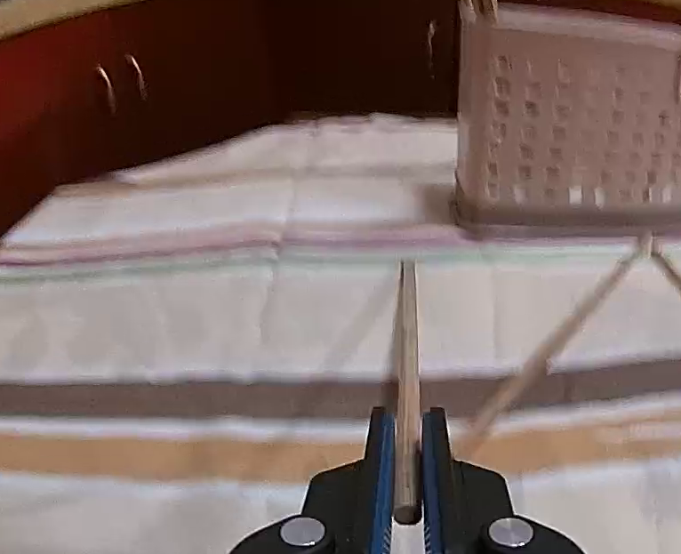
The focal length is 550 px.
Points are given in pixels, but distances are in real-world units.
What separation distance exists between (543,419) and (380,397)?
0.07 m

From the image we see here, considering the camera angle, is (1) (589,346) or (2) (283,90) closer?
(1) (589,346)

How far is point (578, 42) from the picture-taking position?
27.6 centimetres

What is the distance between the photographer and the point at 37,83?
1.922 ft

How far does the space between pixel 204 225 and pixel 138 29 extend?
488 mm

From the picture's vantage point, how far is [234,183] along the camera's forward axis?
44.8 centimetres

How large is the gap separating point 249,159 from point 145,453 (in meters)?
0.35

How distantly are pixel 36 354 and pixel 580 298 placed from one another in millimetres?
317

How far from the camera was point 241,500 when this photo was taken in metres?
0.20

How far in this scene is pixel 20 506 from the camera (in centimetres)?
19.5

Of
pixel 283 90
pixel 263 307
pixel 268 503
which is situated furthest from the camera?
pixel 283 90

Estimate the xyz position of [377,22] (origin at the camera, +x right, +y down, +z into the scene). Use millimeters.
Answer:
(53, -435, 866)

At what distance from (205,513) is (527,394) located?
15.1 centimetres

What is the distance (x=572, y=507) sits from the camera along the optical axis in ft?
0.61

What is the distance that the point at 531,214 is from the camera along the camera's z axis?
34.7 centimetres

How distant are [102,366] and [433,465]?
0.23 metres

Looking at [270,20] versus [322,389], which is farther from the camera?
[270,20]

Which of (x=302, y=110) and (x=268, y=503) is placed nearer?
(x=268, y=503)

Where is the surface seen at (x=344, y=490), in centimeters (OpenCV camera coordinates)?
(0.0, 3.5, 8.6)

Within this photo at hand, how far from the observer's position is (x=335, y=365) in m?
0.26

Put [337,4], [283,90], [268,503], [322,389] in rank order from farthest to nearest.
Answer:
[283,90] > [337,4] > [322,389] > [268,503]

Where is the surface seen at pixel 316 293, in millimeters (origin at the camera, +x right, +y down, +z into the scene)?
(-14, 9, 313)

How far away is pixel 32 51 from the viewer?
56.2 cm
